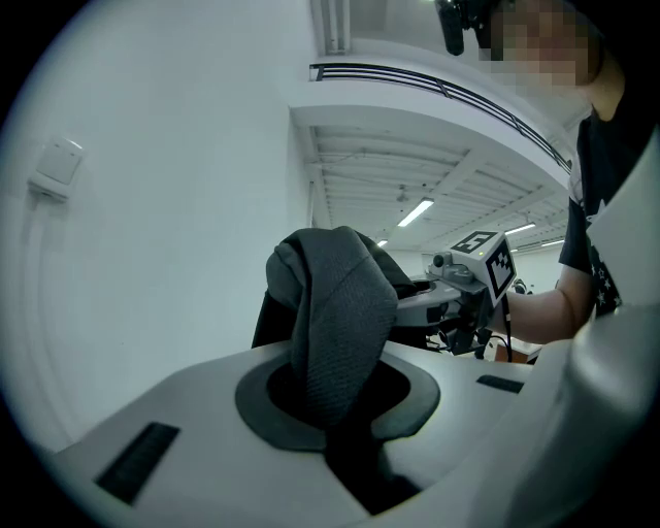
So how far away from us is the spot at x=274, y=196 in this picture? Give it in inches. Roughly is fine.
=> Depth: 37 inches.
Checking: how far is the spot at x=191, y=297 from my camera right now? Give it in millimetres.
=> Around 349 millimetres.
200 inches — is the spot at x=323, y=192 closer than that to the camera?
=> yes
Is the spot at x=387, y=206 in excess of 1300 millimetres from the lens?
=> yes
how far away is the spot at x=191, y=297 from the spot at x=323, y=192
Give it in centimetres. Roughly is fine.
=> About 274 centimetres apart.
